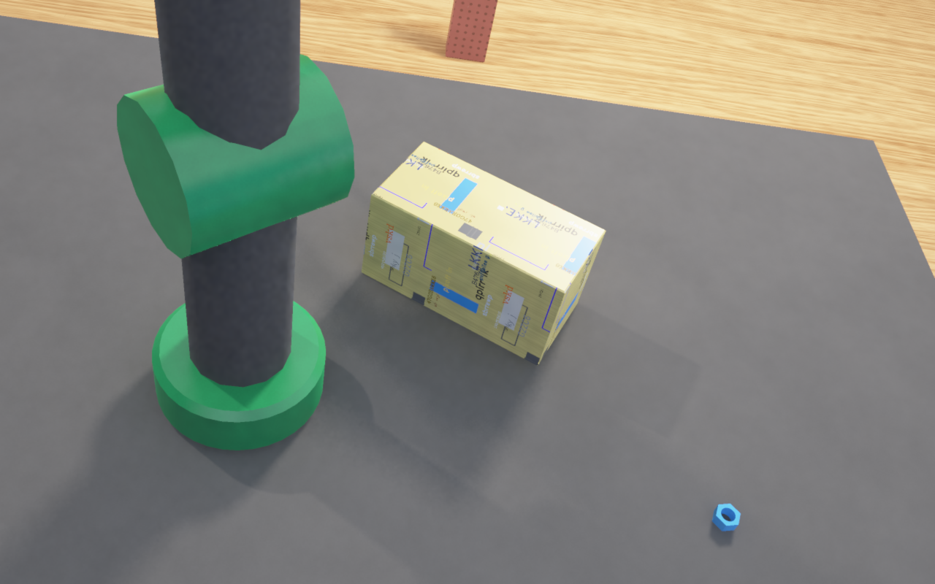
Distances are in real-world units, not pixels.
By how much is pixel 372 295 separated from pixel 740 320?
0.809 ft

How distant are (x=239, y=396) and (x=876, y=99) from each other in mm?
2255

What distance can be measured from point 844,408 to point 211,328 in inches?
15.44

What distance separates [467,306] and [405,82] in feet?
0.816

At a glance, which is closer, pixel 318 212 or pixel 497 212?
pixel 497 212

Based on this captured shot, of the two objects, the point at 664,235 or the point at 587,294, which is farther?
the point at 664,235

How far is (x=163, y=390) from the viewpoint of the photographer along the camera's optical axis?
1.573 ft

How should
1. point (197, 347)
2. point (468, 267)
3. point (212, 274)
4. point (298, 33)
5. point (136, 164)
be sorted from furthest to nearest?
1. point (468, 267)
2. point (197, 347)
3. point (212, 274)
4. point (136, 164)
5. point (298, 33)

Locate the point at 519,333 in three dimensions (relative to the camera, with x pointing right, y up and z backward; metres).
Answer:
(0.031, -0.025, -0.559)

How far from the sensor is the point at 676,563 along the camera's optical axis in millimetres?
498

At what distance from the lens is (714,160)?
737mm

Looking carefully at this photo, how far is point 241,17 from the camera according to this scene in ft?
1.072

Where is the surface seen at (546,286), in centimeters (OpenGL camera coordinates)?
(4.4, 0.3, -52.4)

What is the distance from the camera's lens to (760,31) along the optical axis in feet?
8.119

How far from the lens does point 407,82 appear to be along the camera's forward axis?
0.737 meters

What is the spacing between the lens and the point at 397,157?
67.6 centimetres

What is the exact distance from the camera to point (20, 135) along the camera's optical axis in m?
0.626
